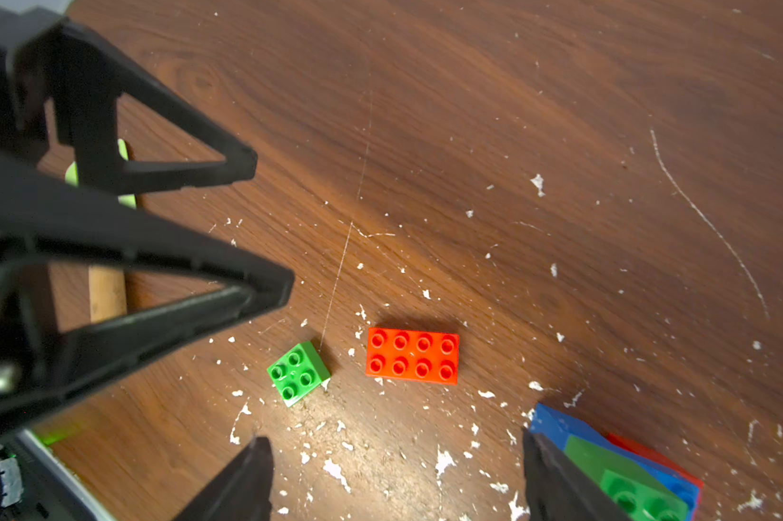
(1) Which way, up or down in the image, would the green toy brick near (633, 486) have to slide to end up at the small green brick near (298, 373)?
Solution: up
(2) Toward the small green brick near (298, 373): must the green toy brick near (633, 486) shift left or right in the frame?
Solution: left
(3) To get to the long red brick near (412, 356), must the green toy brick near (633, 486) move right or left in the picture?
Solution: left
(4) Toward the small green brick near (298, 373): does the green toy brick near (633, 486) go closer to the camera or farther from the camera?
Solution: farther
